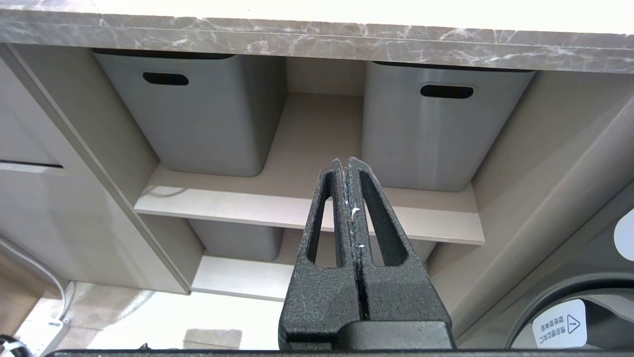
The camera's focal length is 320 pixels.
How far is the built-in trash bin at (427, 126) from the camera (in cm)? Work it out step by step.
True span: about 22.7 cm
Edge pixels: (363, 123), (498, 131)
Span in pixels = sqrt((498 - 363)^2 + (131 - 123)^2) = 135 px
Distance from the camera = focal length * true span / span in pixels = 320 * 22.7 / 135 = 53.8 cm
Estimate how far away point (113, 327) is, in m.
0.932
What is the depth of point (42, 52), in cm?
44.2
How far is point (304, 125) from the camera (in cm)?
83.6
